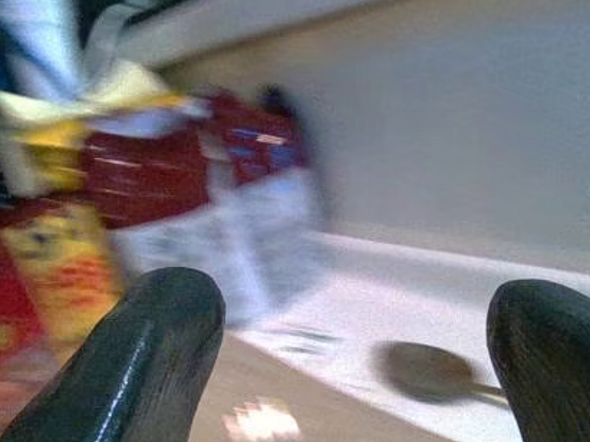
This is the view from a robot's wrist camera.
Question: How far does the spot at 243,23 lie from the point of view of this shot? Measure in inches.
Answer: It's 17.2 inches away.

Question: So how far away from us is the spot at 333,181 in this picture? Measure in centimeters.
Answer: Approximately 47.4 centimeters.

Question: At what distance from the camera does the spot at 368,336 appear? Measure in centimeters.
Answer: 38.1 centimeters from the camera.

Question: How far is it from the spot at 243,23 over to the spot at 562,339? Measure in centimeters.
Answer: I get 40.1 centimeters.

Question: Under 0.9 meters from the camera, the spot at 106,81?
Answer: Yes.

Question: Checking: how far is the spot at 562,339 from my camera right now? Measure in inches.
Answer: I'd say 3.0 inches.

